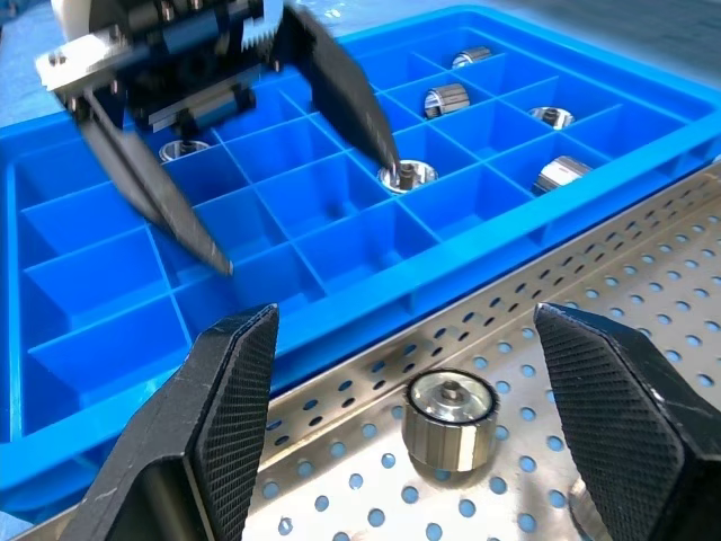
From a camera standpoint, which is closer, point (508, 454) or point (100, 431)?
point (100, 431)

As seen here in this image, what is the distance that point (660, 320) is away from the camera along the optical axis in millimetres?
208

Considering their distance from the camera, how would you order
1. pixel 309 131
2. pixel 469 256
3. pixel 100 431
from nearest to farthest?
pixel 100 431, pixel 469 256, pixel 309 131

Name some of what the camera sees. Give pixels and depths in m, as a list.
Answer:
- roller [452,411]: 0.156 m

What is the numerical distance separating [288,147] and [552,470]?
0.215 m

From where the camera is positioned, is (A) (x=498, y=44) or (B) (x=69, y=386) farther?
(A) (x=498, y=44)

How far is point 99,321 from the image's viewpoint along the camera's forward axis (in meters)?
0.168

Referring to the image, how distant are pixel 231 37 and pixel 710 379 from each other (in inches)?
9.29

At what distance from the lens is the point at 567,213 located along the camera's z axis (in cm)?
18.2

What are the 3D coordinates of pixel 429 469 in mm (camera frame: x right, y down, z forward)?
(29, 73, 166)

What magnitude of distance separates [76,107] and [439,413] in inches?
6.00

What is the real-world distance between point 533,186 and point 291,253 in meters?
0.136

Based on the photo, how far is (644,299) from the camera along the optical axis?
0.705 ft

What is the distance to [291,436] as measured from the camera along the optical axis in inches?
6.74

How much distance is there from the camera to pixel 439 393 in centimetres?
16.3

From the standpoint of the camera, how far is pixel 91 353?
173 millimetres

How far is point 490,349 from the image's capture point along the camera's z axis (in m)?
0.201

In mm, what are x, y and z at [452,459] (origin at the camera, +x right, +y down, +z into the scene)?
(34, 64, 154)
